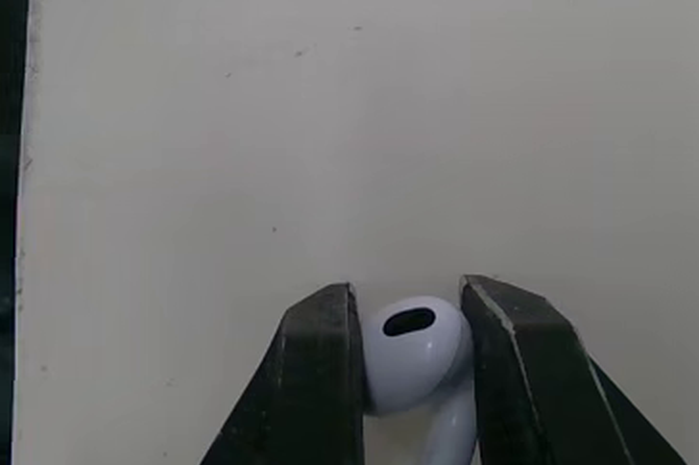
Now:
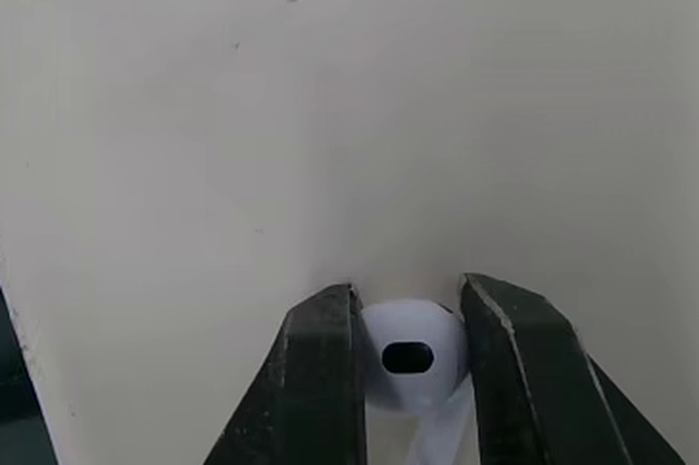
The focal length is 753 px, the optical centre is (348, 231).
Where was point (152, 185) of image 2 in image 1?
[181, 167]
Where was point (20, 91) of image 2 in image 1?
[86, 56]
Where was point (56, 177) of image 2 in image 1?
[94, 140]
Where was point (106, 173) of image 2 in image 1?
[141, 147]
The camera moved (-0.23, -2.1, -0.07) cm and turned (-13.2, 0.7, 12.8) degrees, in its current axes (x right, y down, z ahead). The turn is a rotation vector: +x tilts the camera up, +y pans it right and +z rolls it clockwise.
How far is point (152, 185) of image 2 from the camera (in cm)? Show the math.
Same point in image 1: (181, 167)
Lens distortion: small
Corrected for the turn = (181, 167) rotated by (13.2, -0.7, -12.8) degrees = (134, 29)
Disparity in y = 29 - 185 = -156 px
Pixels from centre = 29 - 231 = -202 px
Depth = (focal length * move down - pixels from centre * move ahead) / disparity = (753 * (-2.1) - (-202) * (-0.07)) / (-156) = (-1581.3 - 14.14) / (-156) = -1595.44 / (-156) = 10.2 cm
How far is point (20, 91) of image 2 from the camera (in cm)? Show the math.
Same point in image 1: (86, 56)
Lens distortion: small
Corrected for the turn = (86, 56) rotated by (13.2, -0.7, -12.8) degrees = (0, -69)
Disparity in y = -69 - 91 = -160 px
Pixels from centre = -69 - 231 = -300 px
Depth = (focal length * move down - pixels from centre * move ahead) / disparity = (753 * (-2.1) - (-300) * (-0.07)) / (-160) = (-1581.3 - 21) / (-160) = -1602.3 / (-160) = 10.0 cm
